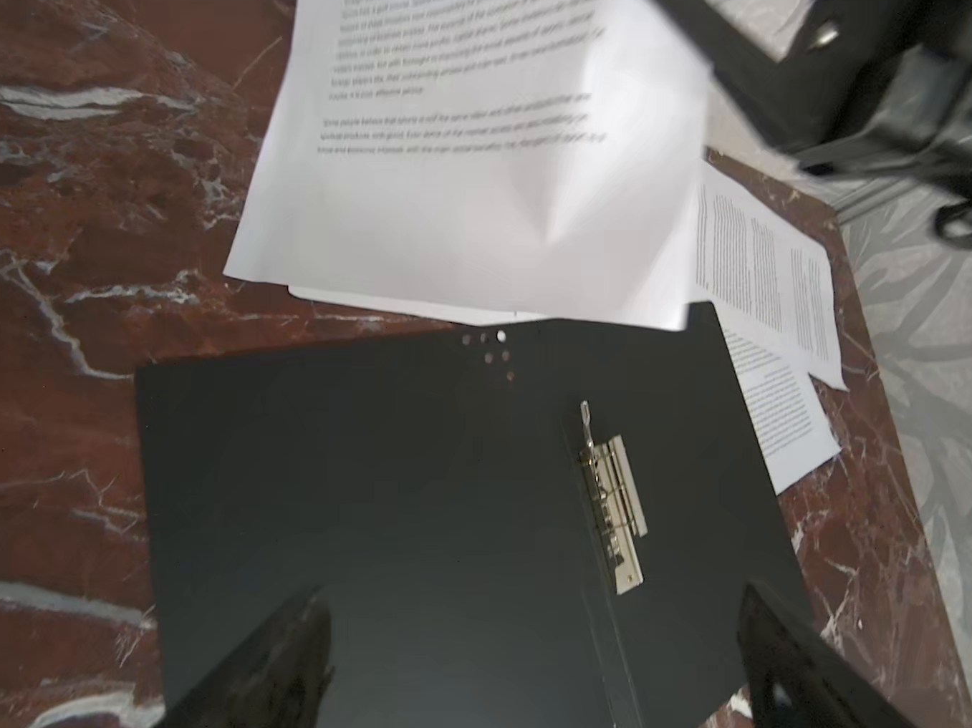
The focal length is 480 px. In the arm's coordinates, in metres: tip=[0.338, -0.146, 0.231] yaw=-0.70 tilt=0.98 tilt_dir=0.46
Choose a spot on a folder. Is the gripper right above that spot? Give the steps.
Folder: at (513, 492)
Going straight down, the gripper lands at: (324, 580)
Gap right in the image ≈ 0.118 m
Gap up in the image ≈ 0.050 m
Image right, in the arm's axes = (cos(yaw), sin(yaw)) = (cos(-0.70), sin(-0.70)) = (0.765, -0.644)
Image up, in the arm's axes = (-sin(yaw), cos(yaw)) = (0.644, 0.765)
Move = gap right · image right + gap up · image up = 0.118 · (0.765, -0.644) + 0.050 · (0.644, 0.765) = (0.122, -0.038) m
Goal = tip + move = (0.338, -0.146) + (0.122, -0.038) = (0.460, -0.184) m
Distance to move = √(0.122² + (-0.038)²) = 0.128 m
Lined up (within 0.02 m)? 0.128 ≥ 0.02, so no
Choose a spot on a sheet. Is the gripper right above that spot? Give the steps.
Sheet: at (480, 154)
Going straight down, the gripper lands at: (324, 580)
Gap right in the image ≈ 0.007 m
Gap up in the image ≈ 0.148 m
Image right, in the arm's axes = (cos(yaw), sin(yaw)) = (cos(-0.70), sin(-0.70)) = (0.765, -0.644)
Image up, in the arm's axes = (-sin(yaw), cos(yaw)) = (0.644, 0.765)
Move = gap right · image right + gap up · image up = 0.007 · (0.765, -0.644) + 0.148 · (0.644, 0.765) = (0.101, 0.109) m
Goal = tip + move = (0.338, -0.146) + (0.101, 0.109) = (0.439, -0.037) m
Distance to move = √(0.101² + 0.109²) = 0.149 m
Lined up (within 0.02 m)? 0.149 ≥ 0.02, so no
